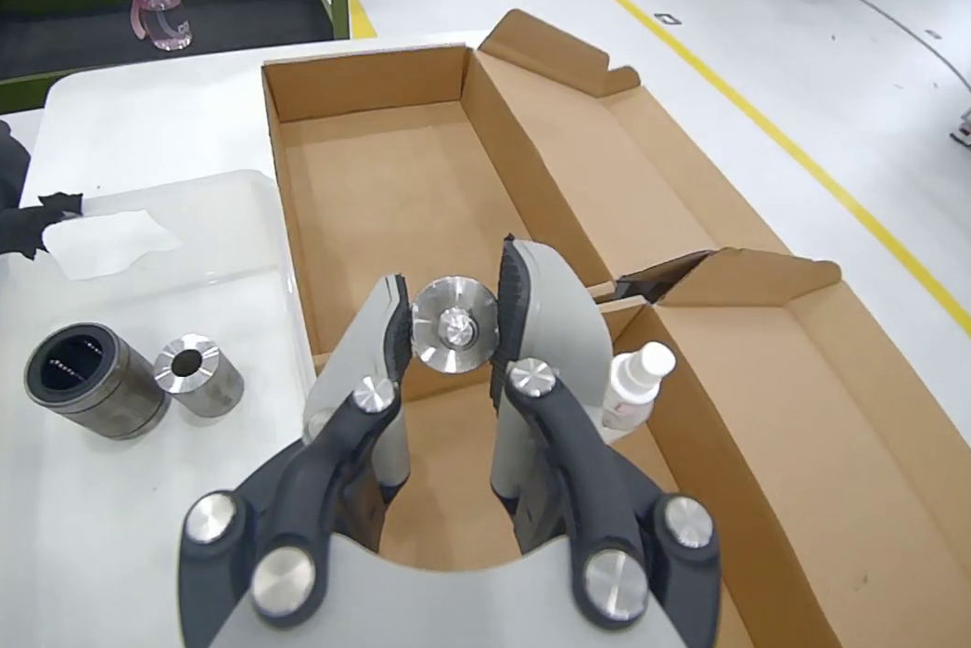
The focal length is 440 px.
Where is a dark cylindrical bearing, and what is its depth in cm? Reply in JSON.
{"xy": [90, 381], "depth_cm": 23.8}
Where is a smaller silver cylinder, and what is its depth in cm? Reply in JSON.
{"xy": [196, 374], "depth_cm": 26.6}
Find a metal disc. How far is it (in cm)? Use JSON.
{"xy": [455, 333], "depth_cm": 12.2}
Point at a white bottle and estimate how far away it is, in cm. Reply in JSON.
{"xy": [634, 384], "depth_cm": 20.9}
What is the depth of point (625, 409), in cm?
22.0
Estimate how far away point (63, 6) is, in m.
0.849
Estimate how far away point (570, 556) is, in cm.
6.1
